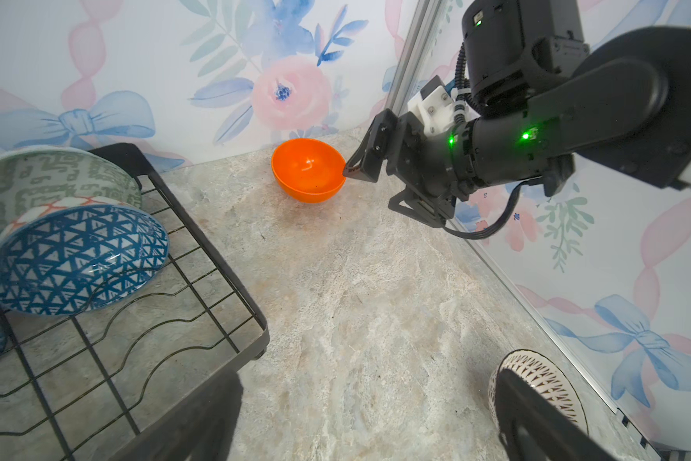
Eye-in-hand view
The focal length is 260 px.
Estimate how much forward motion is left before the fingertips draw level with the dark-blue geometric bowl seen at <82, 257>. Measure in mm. About 172 millimetres, forward only.
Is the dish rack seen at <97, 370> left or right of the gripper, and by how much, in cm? 25.5 centimetres left, approximately.
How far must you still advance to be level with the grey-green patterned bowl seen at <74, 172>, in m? About 0.177 metres along the axis.
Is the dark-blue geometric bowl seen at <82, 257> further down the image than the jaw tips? No.
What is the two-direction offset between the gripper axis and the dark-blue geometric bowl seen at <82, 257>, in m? Move the gripper 0.291 metres left and 0.052 metres down.
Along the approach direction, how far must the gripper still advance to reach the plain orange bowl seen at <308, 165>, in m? About 0.367 metres.
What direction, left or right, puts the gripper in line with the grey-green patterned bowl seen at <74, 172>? Left.
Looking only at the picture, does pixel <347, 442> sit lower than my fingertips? Yes.
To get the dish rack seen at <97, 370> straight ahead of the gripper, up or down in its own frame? For pointing at the dish rack seen at <97, 370>, the required vertical shift in the gripper frame is down.
